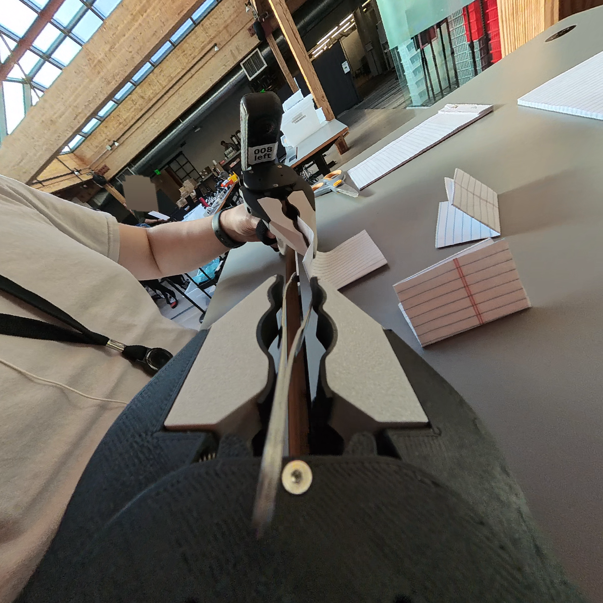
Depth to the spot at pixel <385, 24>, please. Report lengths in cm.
393.5 cm
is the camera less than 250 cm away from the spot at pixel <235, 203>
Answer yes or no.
no
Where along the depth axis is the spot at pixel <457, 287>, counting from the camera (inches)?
6.1 in
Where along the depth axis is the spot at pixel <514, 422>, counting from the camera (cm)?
11.9 cm
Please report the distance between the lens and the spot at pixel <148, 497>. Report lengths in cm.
4.8 cm
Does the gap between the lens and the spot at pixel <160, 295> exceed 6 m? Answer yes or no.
no
